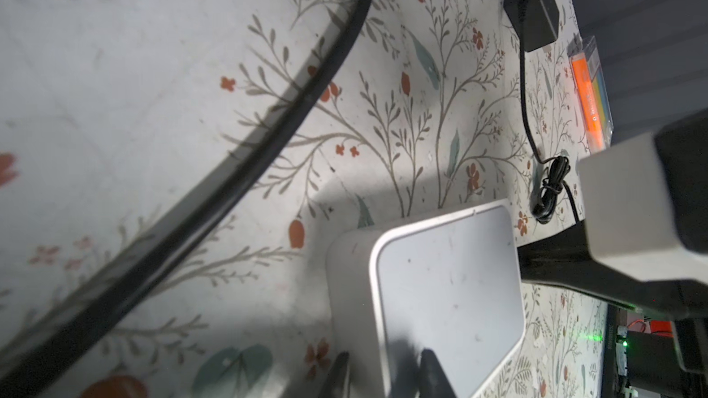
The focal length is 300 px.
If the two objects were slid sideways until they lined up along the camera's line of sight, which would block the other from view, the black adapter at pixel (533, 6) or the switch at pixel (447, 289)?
the switch
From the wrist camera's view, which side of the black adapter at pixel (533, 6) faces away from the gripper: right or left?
right
